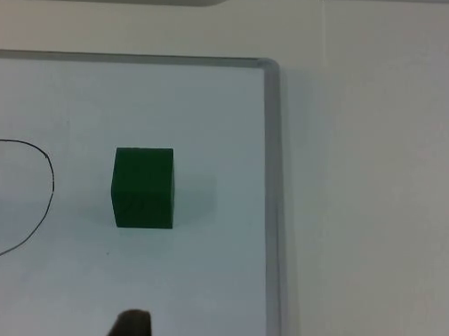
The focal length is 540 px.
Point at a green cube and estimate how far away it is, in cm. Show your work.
Pixel: (144, 188)
Edge pixels: (142, 148), (142, 228)
Size in the image = 228 − 148 = 80 px
Physical size ≈ 6.9 cm
Depth = focal length × physical size ÷ size in the image = 540 × 6.9 ÷ 80 = 46.6 cm
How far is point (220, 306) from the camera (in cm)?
41.8
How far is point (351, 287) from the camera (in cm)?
42.8
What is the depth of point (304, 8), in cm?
67.9
